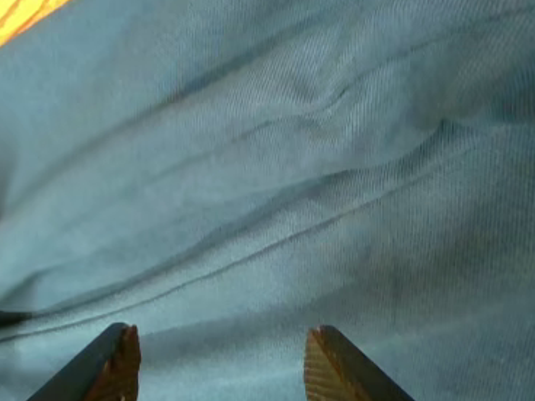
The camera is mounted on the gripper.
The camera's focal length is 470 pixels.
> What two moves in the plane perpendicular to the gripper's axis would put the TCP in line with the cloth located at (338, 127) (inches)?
Move the gripper 1.4 in to the right and 0.9 in up.
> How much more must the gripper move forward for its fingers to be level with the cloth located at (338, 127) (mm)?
69 mm ahead.
